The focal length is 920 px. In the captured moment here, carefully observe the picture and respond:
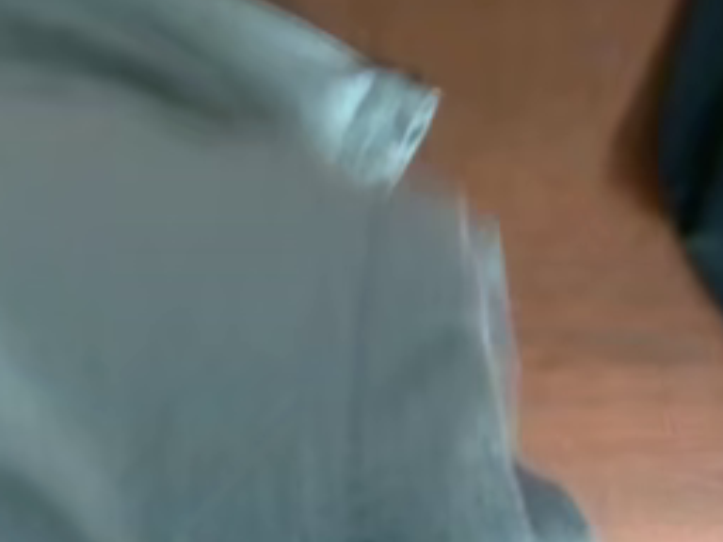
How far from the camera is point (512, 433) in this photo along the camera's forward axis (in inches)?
14.47

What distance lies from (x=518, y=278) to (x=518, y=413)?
54 mm

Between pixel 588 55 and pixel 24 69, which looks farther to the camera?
pixel 588 55

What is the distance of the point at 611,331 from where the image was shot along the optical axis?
1.218ft

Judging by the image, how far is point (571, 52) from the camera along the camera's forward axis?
0.382 meters

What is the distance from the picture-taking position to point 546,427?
0.368 meters

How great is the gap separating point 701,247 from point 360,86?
0.467 ft

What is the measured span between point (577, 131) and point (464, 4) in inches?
2.74

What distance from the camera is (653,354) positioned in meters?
0.370

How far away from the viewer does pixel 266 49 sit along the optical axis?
1.201 feet

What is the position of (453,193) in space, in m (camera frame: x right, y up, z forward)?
(0.036, 0.031, 0.376)

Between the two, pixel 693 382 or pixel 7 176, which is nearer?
pixel 7 176

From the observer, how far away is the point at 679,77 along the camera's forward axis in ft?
1.216

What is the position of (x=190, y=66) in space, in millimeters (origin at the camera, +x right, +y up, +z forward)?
(-68, 81, 362)

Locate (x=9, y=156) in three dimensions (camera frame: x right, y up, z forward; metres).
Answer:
(-0.136, 0.044, 0.345)

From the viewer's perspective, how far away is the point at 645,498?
1.198 feet

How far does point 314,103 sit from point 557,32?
104 mm

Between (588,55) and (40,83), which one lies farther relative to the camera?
(588,55)

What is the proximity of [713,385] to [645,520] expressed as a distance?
0.059 meters

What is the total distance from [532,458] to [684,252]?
0.101 m

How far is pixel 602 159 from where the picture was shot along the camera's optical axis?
0.378 meters
